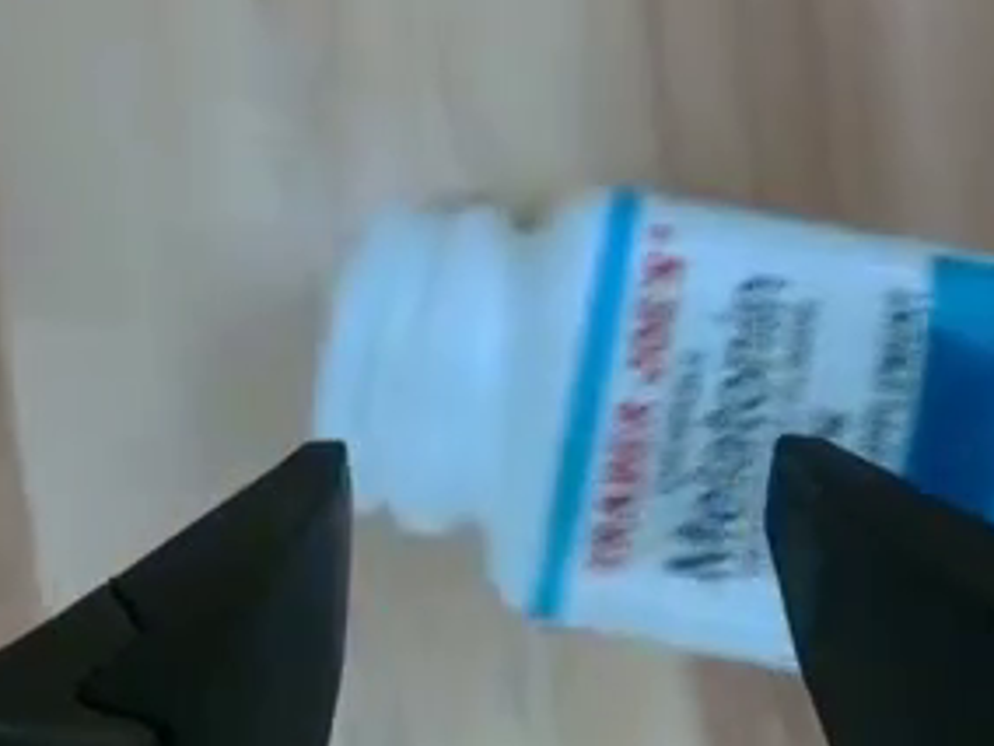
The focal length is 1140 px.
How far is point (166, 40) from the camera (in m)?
0.162
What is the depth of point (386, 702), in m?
0.166
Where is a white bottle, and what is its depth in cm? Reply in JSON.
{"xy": [579, 358], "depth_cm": 13.0}
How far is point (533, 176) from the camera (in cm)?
15.8
